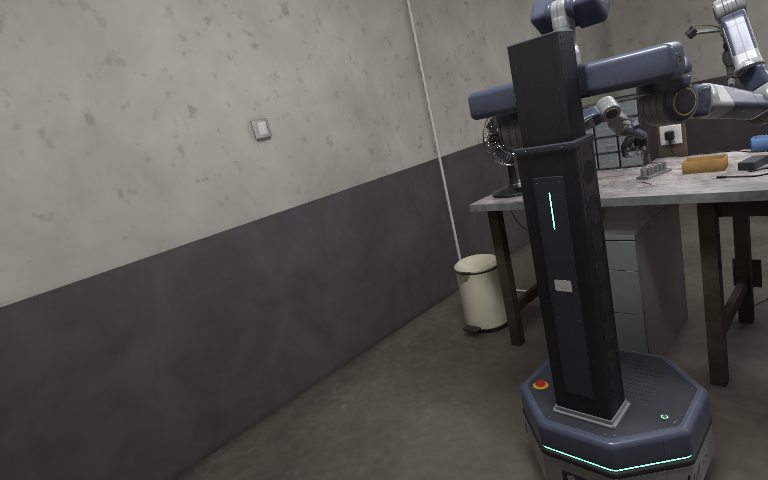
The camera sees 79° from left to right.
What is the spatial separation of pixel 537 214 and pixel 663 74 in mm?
418

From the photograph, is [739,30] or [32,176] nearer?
[739,30]

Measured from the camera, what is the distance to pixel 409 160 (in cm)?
286.6

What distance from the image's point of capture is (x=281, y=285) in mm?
2257

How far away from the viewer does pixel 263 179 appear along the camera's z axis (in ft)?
7.189

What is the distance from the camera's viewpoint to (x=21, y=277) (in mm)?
1578

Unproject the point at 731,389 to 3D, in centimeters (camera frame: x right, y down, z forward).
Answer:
(124.6, 53.6, 168.5)

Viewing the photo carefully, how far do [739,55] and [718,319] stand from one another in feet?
2.932

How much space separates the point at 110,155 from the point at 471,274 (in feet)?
5.587

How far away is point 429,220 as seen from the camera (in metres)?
2.991

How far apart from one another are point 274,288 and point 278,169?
0.568 meters

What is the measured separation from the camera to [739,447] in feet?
4.714

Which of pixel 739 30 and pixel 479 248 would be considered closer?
pixel 739 30

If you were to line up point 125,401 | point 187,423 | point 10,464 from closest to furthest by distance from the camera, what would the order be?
1. point 10,464
2. point 125,401
3. point 187,423

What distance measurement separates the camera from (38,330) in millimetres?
1607

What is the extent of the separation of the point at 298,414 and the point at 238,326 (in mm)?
498

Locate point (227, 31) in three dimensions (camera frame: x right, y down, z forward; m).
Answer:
(-0.687, -0.915, 2.062)

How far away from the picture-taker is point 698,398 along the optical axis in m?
1.326

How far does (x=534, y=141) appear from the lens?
47.15 inches

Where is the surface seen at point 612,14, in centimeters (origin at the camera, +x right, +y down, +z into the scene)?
(232.0, -228.9, 476.8)

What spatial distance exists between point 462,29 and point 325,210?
5.647ft

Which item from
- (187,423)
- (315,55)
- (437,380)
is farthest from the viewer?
(315,55)

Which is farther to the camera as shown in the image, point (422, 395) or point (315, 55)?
point (315, 55)
